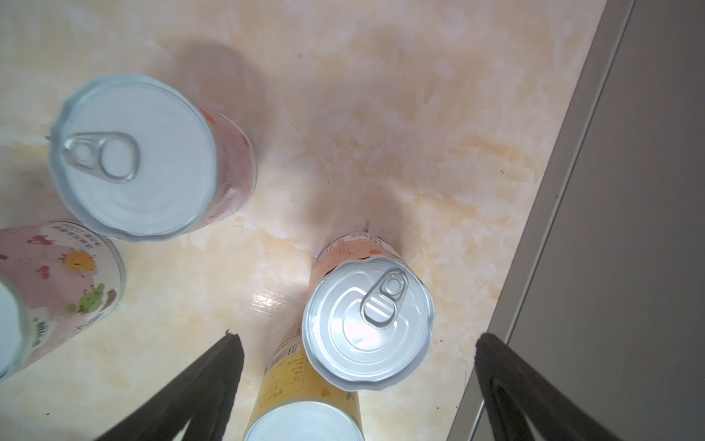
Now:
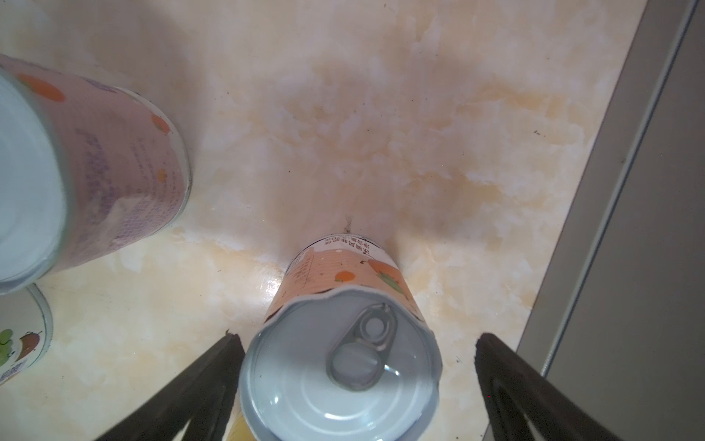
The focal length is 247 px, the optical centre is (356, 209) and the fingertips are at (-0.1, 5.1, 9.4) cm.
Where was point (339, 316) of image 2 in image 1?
[372, 275]
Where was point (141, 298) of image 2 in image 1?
[201, 270]
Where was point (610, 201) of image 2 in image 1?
[550, 223]
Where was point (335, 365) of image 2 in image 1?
[365, 310]
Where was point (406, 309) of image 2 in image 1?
[414, 275]
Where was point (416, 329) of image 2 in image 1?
[420, 289]
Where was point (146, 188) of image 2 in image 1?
[239, 184]
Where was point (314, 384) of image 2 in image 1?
[351, 321]
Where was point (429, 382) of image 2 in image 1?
[425, 328]
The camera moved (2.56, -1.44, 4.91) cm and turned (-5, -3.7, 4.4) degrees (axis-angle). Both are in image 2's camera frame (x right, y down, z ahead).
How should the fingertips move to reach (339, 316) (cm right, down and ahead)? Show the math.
Match in image 1: (372, 275)
Lens distortion: small
With the camera's turn undone = (372, 275) rotated by (5, 3.7, -4.4) degrees = (392, 251)
Shift in y = 251 - 316 = -65 px
Pixels from centre = 251 - 209 = 42 px
Depth = (focal length × move down - pixels from centre × move ahead) / shift = (247 × (-1.44) - 42 × 4.91) / (-65) = (-355.68 - 206.22) / (-65) = -561.9 / (-65) = 8.6 cm
Right of the camera ≈ -0.6 cm
Down from the camera ≈ 3.5 cm
Offset = (right, down, depth) - fingertips = (-0.6, 3.5, 8.6) - (-0.1, 5.1, 9.4) = (-0.5, -1.6, -0.8) cm
Would the fingertips close on that exact spot? maybe
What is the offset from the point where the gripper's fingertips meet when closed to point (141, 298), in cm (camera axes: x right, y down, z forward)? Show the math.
Match in image 1: (201, 270)
Lens distortion: small
With the camera's turn undone = (201, 270) rotated by (5, 3.7, -4.4) degrees = (229, 256)
Shift in x = 229 - 141 = 88 px
Pixels from centre = 229 - 356 = -127 px
Depth = (focal length × move right - pixels from centre × move ahead) / shift = (247 × 2.56 - (-127) × 4.91) / 88 = (632.32 - (-623.57)) / 88 = 1255.89 / 88 = 14.3 cm
Right of the camera ≈ -12.5 cm
Down from the camera ≈ 4.8 cm
Offset = (right, down, depth) - fingertips = (-12.5, 4.8, 14.3) - (-0.1, 5.1, 9.4) = (-12.4, -0.3, 4.9) cm
Would the fingertips close on that exact spot? no
